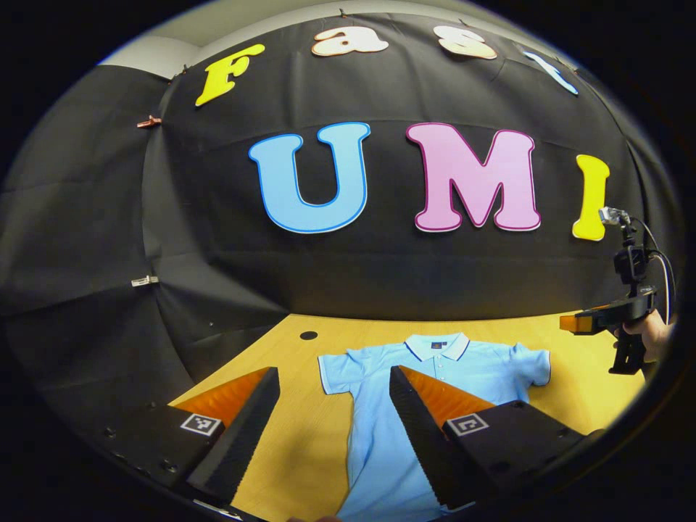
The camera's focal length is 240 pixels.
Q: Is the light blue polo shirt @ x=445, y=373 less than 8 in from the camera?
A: no
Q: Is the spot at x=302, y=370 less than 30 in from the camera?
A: yes
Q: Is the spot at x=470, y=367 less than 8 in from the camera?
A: no
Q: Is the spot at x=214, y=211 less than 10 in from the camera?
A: no
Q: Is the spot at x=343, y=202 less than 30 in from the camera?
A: yes
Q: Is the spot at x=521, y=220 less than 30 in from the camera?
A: yes
